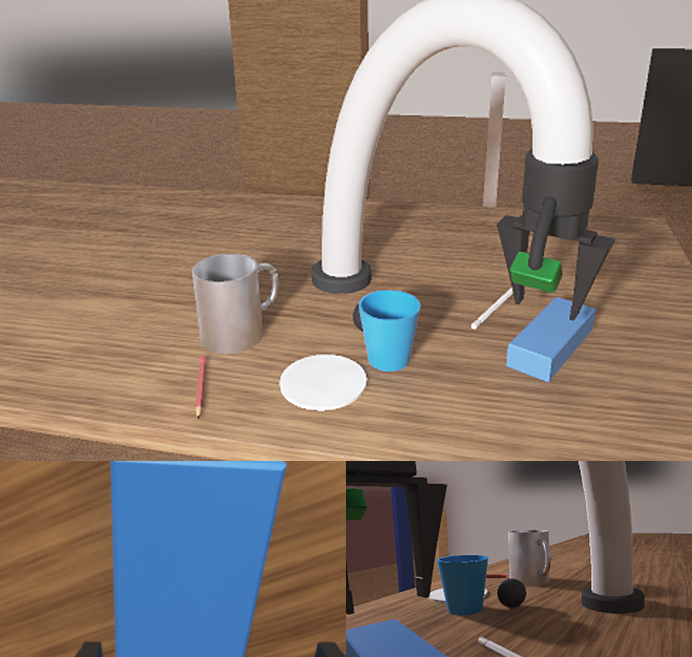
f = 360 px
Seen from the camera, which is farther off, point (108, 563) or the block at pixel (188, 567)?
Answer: Point (108, 563), by depth.
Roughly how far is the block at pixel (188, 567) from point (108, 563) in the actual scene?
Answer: approx 49 millimetres
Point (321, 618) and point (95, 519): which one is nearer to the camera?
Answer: Going with point (95, 519).
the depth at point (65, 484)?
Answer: Maybe 142 millimetres.
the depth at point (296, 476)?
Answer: Roughly 142 millimetres from the viewpoint.
